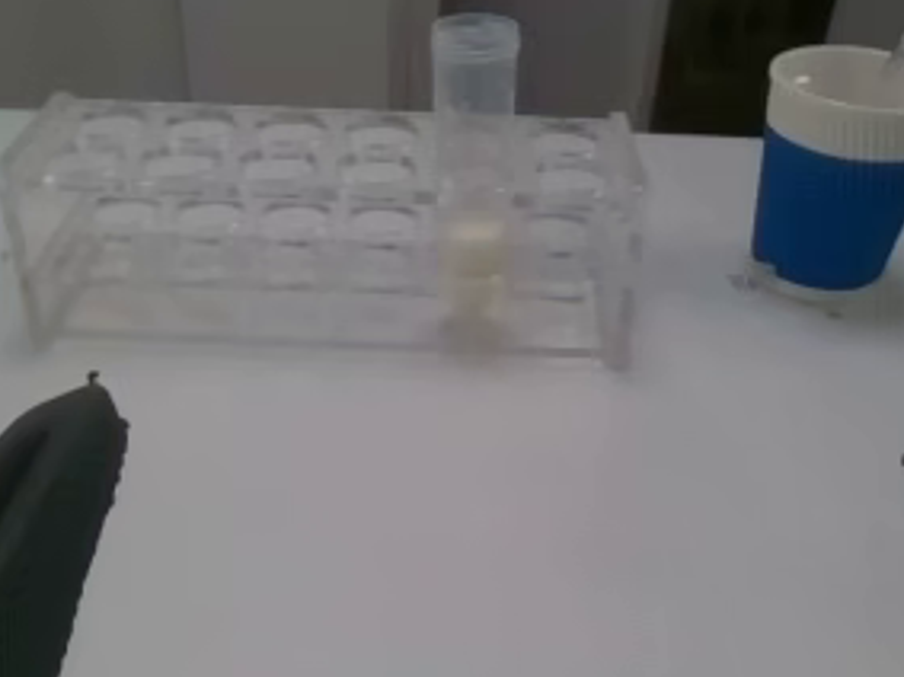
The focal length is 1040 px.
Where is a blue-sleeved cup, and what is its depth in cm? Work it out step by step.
Pixel: (854, 129)
Edge pixels: (846, 293), (872, 48)
Apparent size = sqrt((872 - 846)^2 + (293 - 48)^2) = 246 px
True size ≈ 10.3 cm
Depth = focal length * true size / apparent size = 1040 * 10.3 / 246 = 43.5 cm
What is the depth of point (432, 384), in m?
0.400
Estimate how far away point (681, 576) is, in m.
0.326
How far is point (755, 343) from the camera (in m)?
0.433
